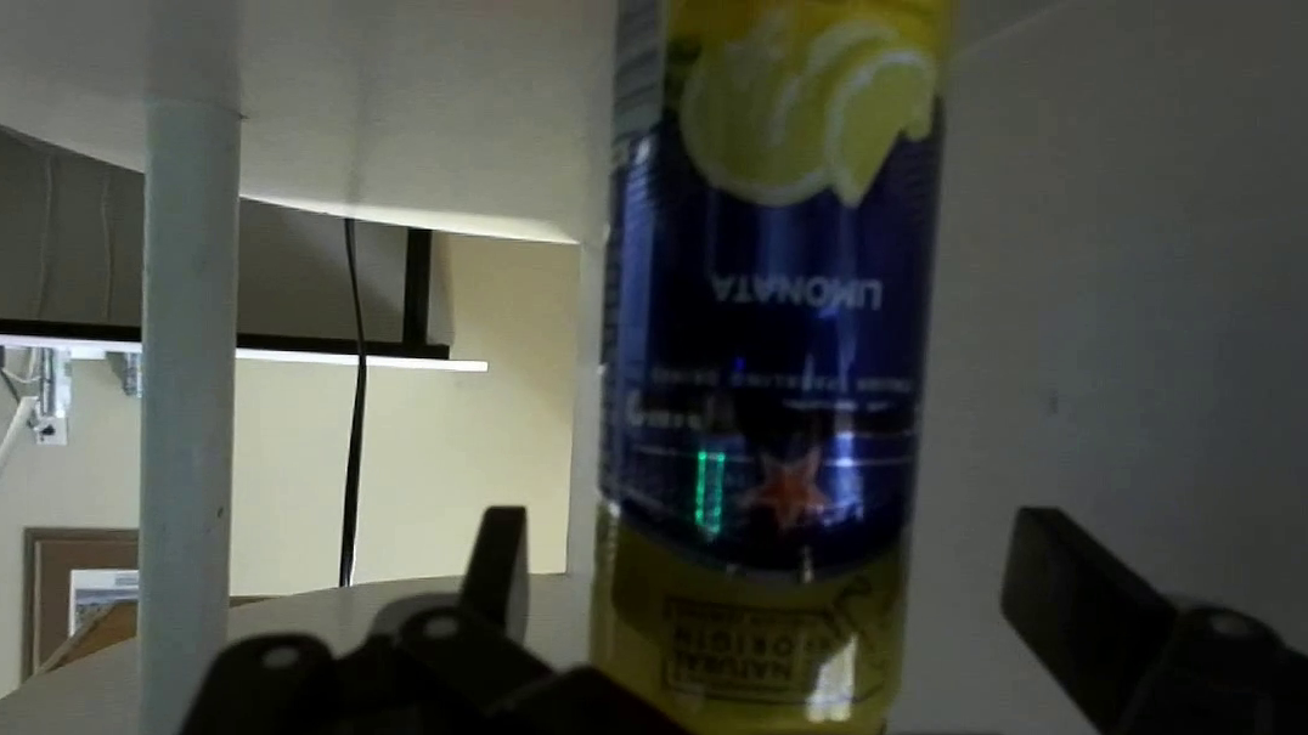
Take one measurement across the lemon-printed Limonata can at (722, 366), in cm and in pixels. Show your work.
True span ≈ 5.3 cm
Endpoints: (601, 360), (923, 377)
Span in the image = sqrt((923 - 601)^2 + (377 - 360)^2) = 322 px
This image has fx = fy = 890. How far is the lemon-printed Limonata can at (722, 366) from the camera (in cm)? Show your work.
Depth = focal length * true span / span in the image = 890 * 5.3 / 322 = 14.6 cm
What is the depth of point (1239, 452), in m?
0.152
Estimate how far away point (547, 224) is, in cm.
52.5
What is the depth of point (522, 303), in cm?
237.5
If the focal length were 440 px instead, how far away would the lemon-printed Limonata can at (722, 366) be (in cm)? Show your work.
Depth = focal length * true span / span in the image = 440 * 5.3 / 322 = 7.2 cm
